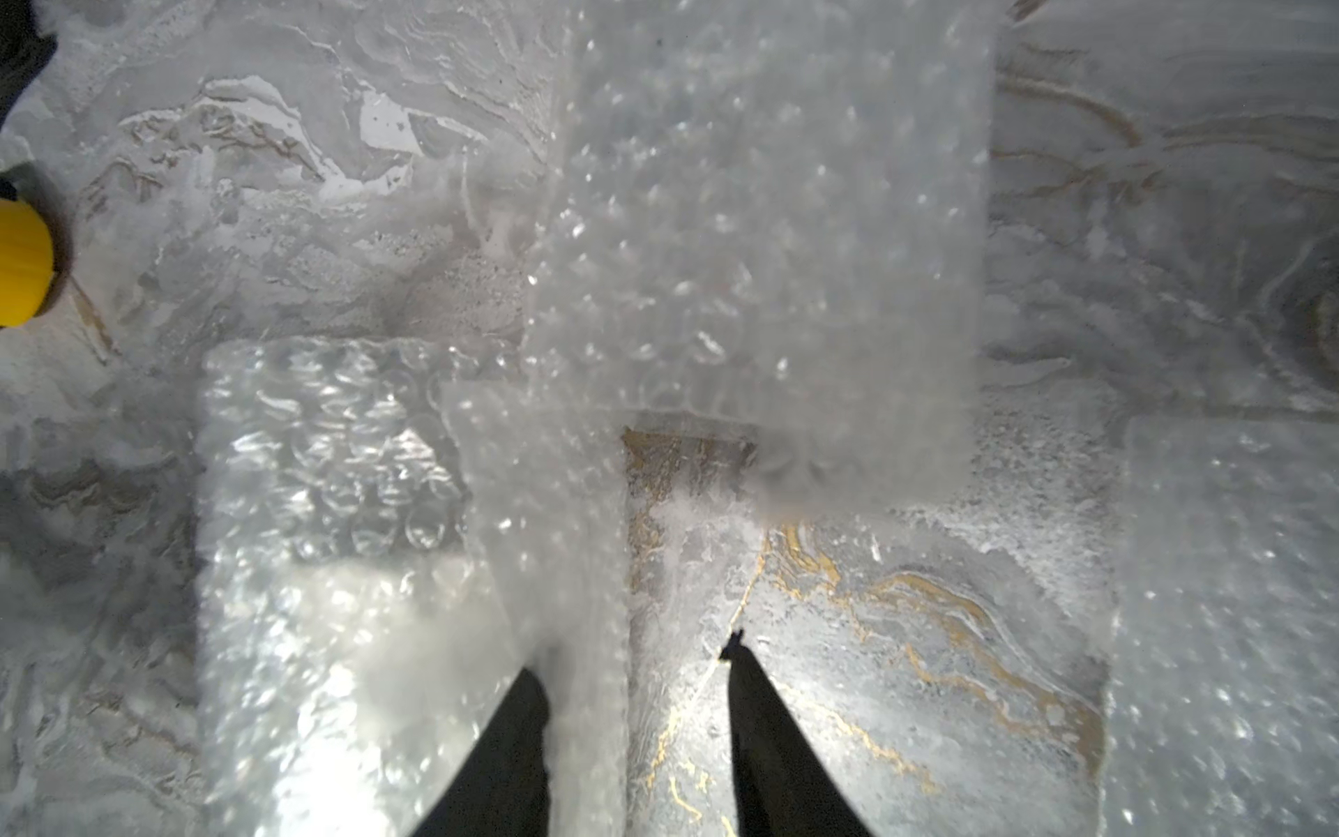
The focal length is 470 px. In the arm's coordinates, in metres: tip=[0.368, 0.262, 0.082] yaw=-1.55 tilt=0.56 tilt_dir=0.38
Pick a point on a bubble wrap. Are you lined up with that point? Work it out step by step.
Bubble wrap: at (1206, 562)
Where the gripper would land: (697, 578)
Offset right in the picture ≈ 0.145 m
Offset up in the picture ≈ 0.013 m
Picture right, in the arm's axes = (cos(yaw), sin(yaw)) = (cos(-1.55), sin(-1.55)) = (0.021, -1.000)
Picture up, in the arm's axes = (-sin(yaw), cos(yaw)) = (1.000, 0.021)
Move = offset right × picture right + offset up × picture up = 0.145 × (0.021, -1.000) + 0.013 × (1.000, 0.021) = (0.016, -0.145) m
Target = tip + move = (0.368, 0.262) + (0.016, -0.145) = (0.384, 0.117) m
Distance to move = √(0.016² + (-0.145)²) = 0.146 m
Lined up (within 0.02 m)? 0.146 ≥ 0.02, so no
